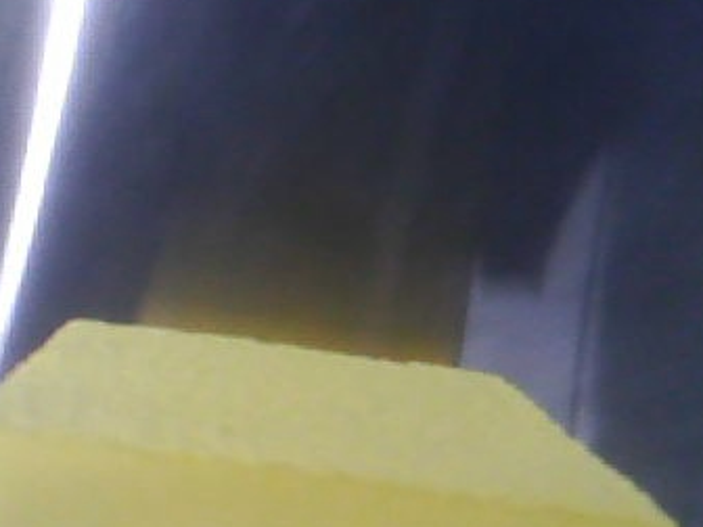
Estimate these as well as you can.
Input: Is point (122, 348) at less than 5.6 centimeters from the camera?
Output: no
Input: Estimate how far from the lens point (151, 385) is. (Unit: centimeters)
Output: 8.4 centimeters
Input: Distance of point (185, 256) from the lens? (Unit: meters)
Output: 0.163 meters
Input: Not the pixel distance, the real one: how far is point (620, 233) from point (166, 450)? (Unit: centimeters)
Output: 11.0 centimeters
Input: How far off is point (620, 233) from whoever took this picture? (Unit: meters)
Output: 0.165 meters
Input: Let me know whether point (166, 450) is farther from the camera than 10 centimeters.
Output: no
